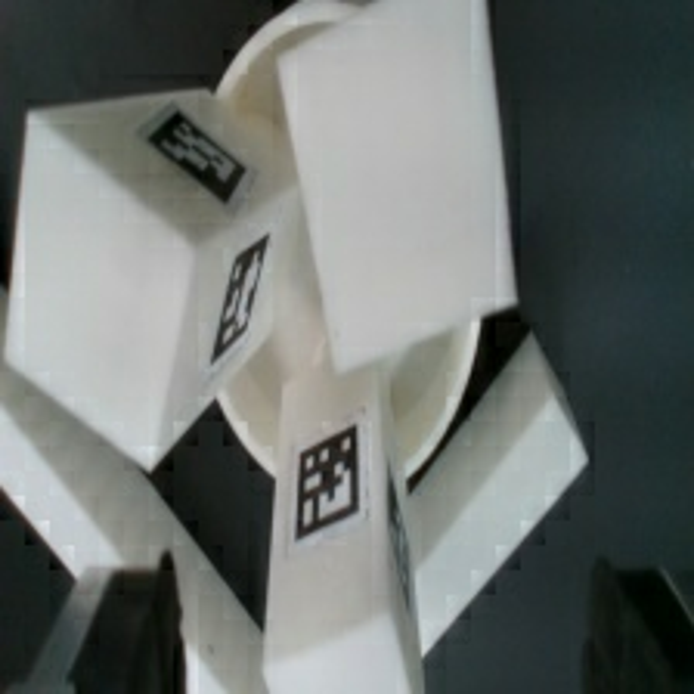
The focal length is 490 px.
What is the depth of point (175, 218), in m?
0.104
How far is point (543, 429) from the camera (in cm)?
17.3
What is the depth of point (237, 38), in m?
0.179
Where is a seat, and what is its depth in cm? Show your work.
Location: (311, 63)
Edge pixels: (303, 196), (498, 162)
Size in the image = √((498 − 303)² + (196 − 162)²) = 198 px
Physical size ≈ 3.4 cm
Distance from the camera = focal length × physical size ÷ size in the image = 490 × 3.4 ÷ 198 = 8.4 cm
